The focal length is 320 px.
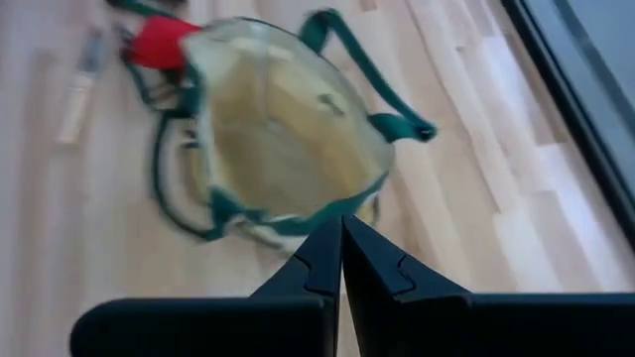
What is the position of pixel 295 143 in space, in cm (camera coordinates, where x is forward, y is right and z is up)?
(38.0, -2.4, 3.9)

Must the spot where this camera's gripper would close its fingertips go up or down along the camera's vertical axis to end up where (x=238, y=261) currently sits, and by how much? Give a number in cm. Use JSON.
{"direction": "down", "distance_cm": 7.1}

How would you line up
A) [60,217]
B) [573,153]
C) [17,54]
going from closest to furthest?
[60,217] < [573,153] < [17,54]

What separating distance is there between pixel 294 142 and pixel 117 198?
0.209 metres

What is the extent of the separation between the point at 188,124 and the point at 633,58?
59.8 centimetres

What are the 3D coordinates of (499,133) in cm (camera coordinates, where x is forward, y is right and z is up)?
(39.7, 22.8, 5.4)

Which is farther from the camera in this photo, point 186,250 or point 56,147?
point 56,147

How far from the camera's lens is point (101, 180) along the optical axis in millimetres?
368

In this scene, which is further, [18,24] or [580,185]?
[18,24]

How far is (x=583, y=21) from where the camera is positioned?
45.3 centimetres

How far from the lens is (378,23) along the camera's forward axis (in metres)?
0.451

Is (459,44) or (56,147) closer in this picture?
(56,147)

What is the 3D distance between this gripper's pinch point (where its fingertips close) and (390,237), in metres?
0.258

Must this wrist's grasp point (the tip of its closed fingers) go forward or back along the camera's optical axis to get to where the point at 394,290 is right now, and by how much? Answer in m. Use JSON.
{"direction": "back", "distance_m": 0.047}

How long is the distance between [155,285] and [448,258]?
31.1 centimetres

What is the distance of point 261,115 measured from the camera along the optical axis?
0.371 metres

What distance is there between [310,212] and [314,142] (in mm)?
77

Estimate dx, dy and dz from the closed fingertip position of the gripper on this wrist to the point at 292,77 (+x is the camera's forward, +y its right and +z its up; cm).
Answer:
(18.2, -3.2, 10.8)

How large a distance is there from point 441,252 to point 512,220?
9.3 centimetres

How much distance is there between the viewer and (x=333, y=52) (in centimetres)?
43.3

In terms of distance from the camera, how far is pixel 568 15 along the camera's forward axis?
45.9 cm

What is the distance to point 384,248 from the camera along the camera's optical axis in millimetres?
80

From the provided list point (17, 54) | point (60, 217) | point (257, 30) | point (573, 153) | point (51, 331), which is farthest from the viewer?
point (17, 54)

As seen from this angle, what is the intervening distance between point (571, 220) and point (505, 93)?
0.566ft

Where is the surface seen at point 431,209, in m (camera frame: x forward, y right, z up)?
(0.364, 0.130, -0.037)

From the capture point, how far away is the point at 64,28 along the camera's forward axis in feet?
1.441

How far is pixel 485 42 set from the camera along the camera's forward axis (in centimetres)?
44.3
